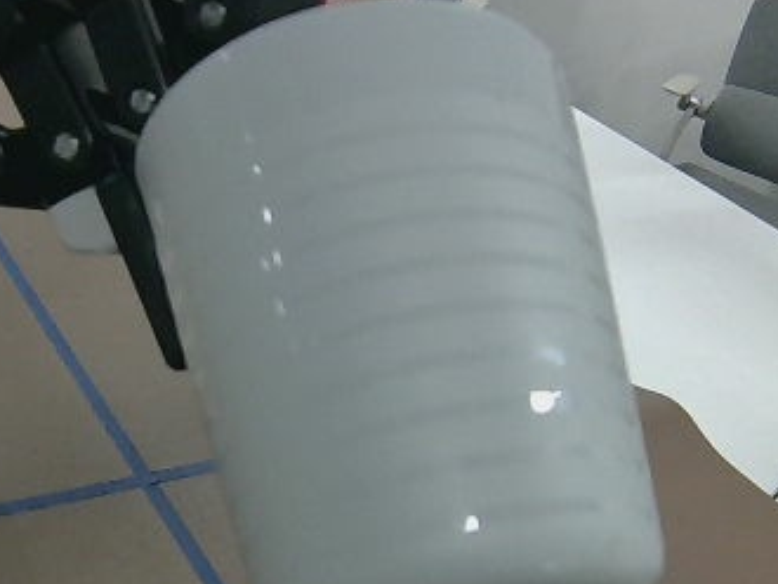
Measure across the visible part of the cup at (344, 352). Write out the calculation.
Physical size ≈ 7.4 cm
Endpoints: (201, 391), (606, 282)
Apparent size = √((606 − 201)² + (391 − 282)²) = 419 px
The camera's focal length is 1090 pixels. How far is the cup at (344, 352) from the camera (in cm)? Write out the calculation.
Distance = focal length × physical size / apparent size = 1090 × 7.4 / 419 = 19.3 cm
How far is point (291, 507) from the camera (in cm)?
17.7
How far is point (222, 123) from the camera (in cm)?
18.6
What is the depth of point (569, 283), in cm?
18.4
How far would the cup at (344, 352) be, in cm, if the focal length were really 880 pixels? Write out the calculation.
Distance = focal length × physical size / apparent size = 880 × 7.4 / 419 = 15.5 cm
